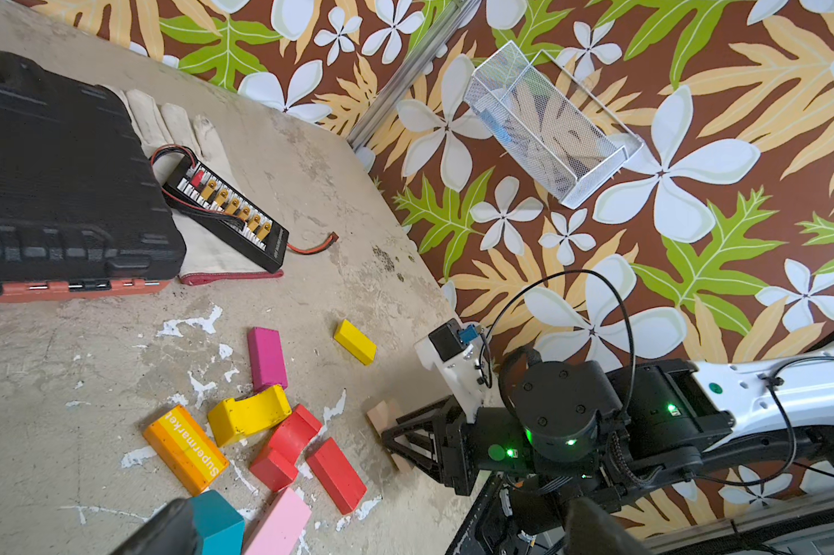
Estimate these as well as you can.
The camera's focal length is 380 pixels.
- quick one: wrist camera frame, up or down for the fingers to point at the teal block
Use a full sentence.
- Per the wrist feed, pointing the jaws at the teal block needs a move down.
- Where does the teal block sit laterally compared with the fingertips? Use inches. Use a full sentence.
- The side offset from the fingertips to the teal block works out to 4.1 in left.
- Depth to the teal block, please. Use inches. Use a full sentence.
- The range from the camera to the teal block is 9.6 in.
